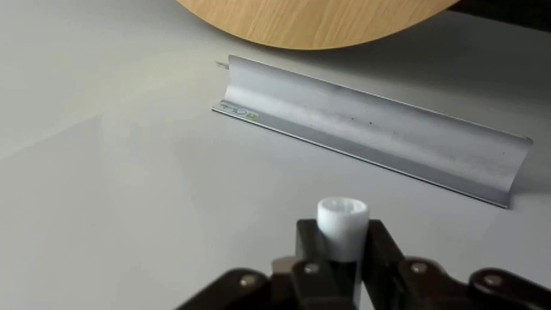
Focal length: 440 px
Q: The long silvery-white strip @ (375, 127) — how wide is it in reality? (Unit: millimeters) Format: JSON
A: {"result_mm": 63}
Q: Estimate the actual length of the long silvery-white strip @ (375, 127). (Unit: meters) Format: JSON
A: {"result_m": 0.306}
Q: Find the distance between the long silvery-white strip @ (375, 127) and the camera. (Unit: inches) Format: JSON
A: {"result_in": 17.6}
